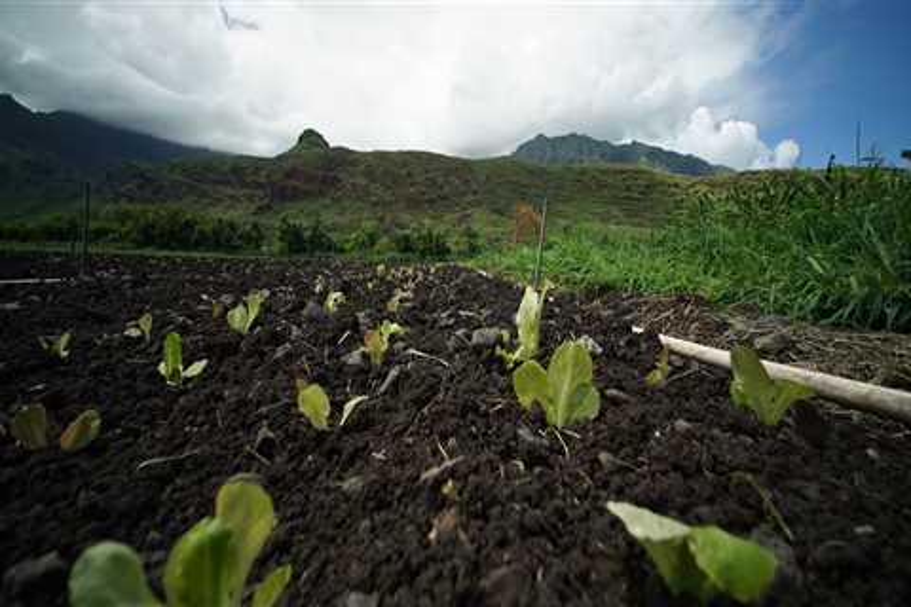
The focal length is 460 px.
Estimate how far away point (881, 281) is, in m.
0.715
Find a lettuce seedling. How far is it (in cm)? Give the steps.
Location: (762, 387)
Edges: (731, 361), (786, 408)
Size in pixels = sqrt((786 - 731)^2 + (408 - 361)^2) = 72 px
Physical size: about 7.8 cm
Distance = focal length * physical size / size in pixels = 460 * 7.8 / 72 = 49.8 cm
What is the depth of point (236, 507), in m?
0.382
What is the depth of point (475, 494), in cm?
44.5
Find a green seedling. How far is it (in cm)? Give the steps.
Location: (560, 386)
Edges: (513, 378), (596, 391)
Size in pixels = sqrt((596 - 513)^2 + (391 - 378)^2) = 84 px
Physical size: about 9.2 cm
Distance = focal length * physical size / size in pixels = 460 * 9.2 / 84 = 50.4 cm
